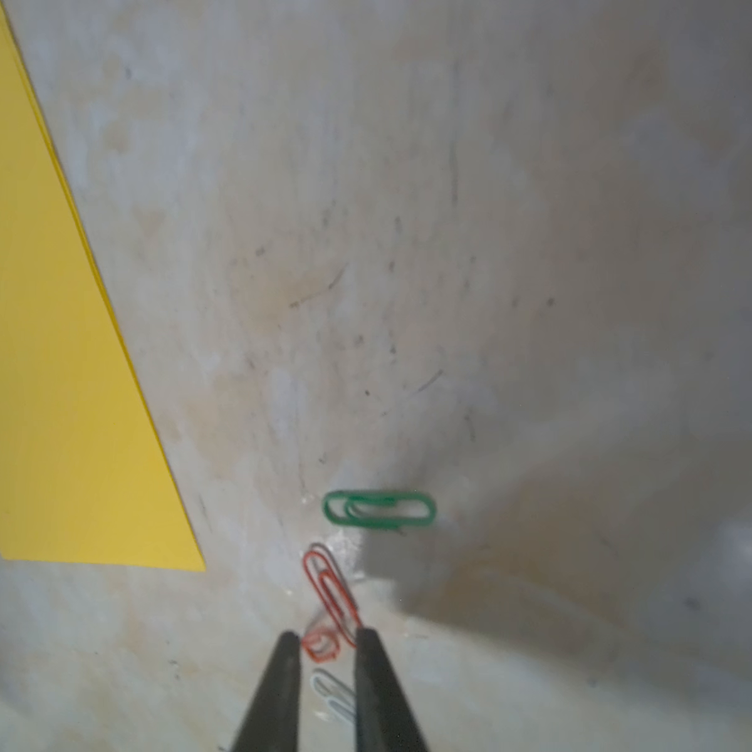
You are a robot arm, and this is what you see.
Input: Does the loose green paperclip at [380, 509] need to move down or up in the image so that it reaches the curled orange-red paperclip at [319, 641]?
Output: down
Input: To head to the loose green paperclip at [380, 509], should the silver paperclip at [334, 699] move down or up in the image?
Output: up
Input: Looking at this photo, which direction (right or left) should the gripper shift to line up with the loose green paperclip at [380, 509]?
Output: right
